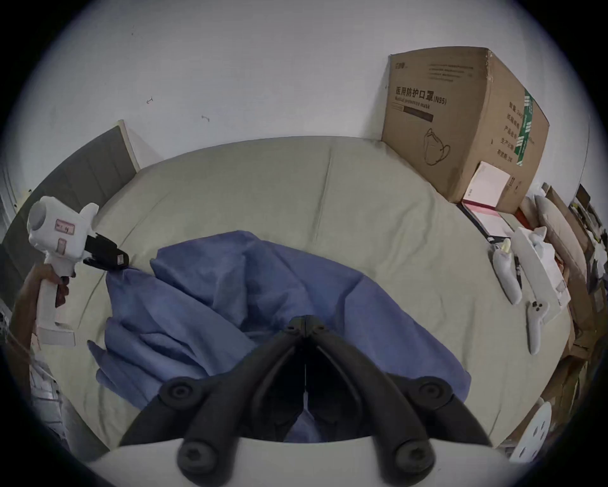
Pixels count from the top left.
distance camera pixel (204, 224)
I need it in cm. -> 33.6 centimeters
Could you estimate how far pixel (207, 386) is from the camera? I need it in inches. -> 1.8 inches
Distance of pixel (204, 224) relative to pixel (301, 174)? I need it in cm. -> 28.2 centimeters
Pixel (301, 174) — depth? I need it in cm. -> 46.9 centimeters
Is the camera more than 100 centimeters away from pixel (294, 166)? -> No
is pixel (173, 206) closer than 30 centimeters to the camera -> No
